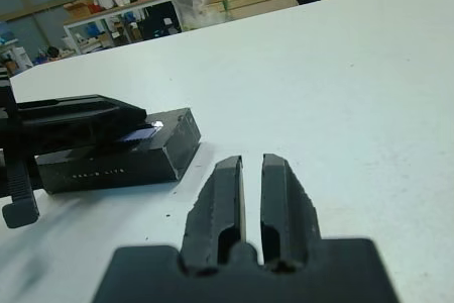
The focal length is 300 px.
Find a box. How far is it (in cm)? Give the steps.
Position in the image: (129, 160)
Opposite edges: (40, 172), (199, 140)
Span in the image = √((199 - 40)² + (172 - 140)²) = 162 px
Physical span ≈ 12.3 cm
Distance from the camera = focal length × physical span / span in the image = 300 × 12.3 / 162 = 22.8 cm
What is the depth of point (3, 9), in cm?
377.4
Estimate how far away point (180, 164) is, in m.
0.22
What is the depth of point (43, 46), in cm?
419.4
